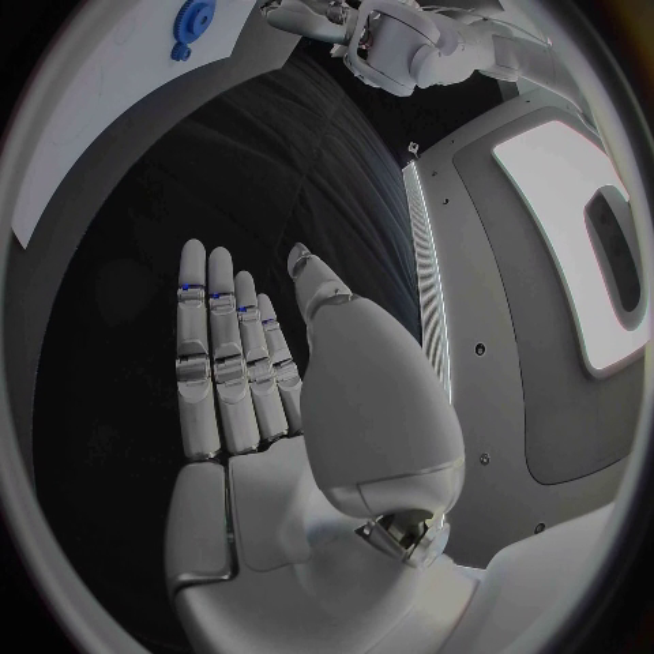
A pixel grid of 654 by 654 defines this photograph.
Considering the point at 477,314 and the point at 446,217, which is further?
the point at 446,217

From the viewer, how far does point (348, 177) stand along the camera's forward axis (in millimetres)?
1067

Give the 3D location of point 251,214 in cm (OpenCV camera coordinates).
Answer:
(-24.5, -31.0, 56.0)

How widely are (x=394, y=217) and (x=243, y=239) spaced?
1.44m

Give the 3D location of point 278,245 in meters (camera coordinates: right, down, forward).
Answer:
(-0.154, -0.229, 0.613)

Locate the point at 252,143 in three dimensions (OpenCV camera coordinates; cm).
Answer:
(-29.7, -62.6, 59.9)

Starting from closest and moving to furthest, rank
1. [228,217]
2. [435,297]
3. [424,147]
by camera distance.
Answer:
1. [228,217]
2. [435,297]
3. [424,147]

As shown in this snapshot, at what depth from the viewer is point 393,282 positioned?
1157 millimetres

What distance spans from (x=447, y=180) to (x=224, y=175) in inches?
90.03

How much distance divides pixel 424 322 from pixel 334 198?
38.53 inches

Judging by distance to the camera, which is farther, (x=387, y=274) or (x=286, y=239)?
(x=387, y=274)

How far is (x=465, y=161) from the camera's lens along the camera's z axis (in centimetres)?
137.6

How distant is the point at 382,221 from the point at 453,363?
1.02 metres

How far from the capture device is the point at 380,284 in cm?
103.7

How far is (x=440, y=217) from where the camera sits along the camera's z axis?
61.81 inches

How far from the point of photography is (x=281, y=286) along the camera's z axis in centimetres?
59.3

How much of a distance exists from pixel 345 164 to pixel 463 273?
119.1cm

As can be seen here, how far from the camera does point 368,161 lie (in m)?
1.42

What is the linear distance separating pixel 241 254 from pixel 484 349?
1521 mm

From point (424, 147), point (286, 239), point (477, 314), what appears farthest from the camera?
point (424, 147)

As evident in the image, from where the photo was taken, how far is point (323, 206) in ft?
2.71

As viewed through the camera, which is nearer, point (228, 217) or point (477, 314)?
point (228, 217)

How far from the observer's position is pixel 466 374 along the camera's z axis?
105.8cm
